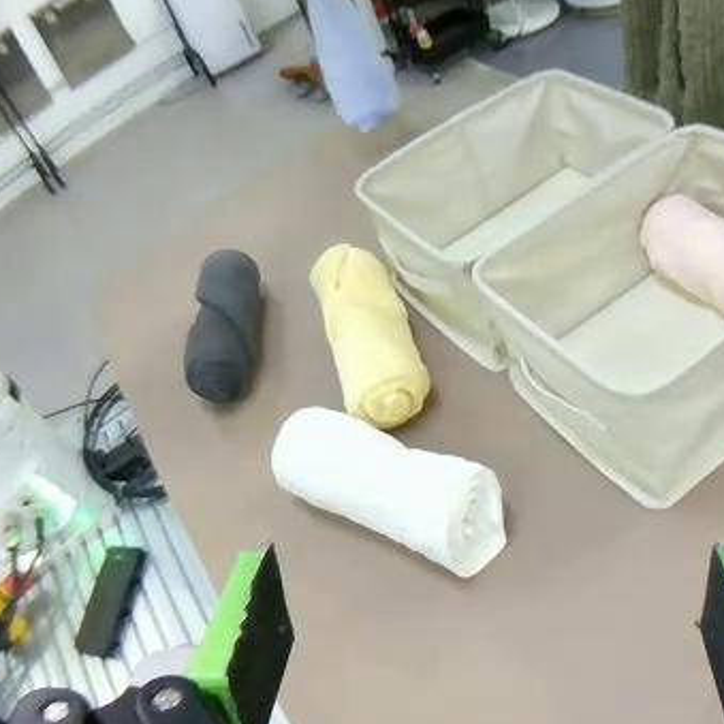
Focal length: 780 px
If rows were numbered upward starting from the bottom edge, which of the white roll at (x=432, y=502) or the pale pink roll at (x=699, y=250) would be in a lower-numbered row?
1. the white roll
2. the pale pink roll
1.
To stop the pale pink roll at (x=699, y=250) from being pushed sideways into the white roll at (x=432, y=502), which side of the pale pink roll at (x=699, y=250) should a stopper go on, right or left, as the camera sees it?
1. left
2. right
1.
From this camera angle, which side of the white roll at (x=432, y=502) should you avoid searching to find the pale pink roll at (x=699, y=250): right or left?
1. left
2. right
1.
